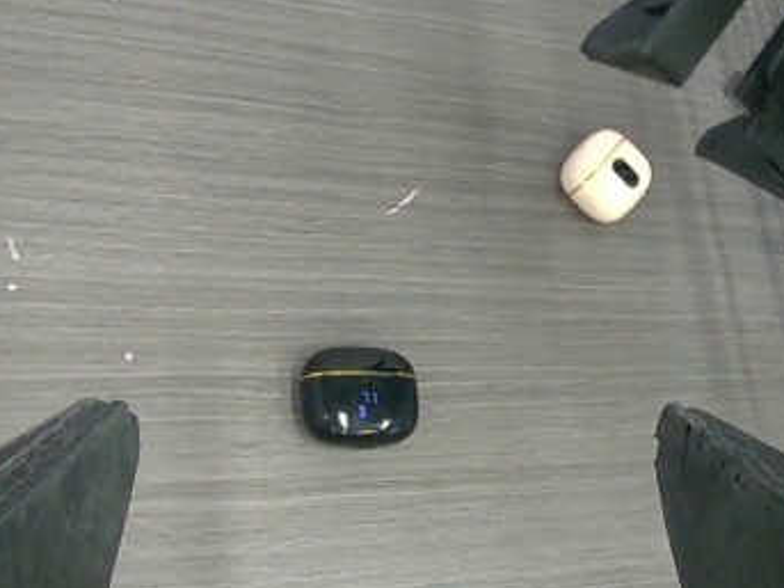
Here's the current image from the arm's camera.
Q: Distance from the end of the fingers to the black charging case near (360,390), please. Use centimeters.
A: About 24.0 centimeters
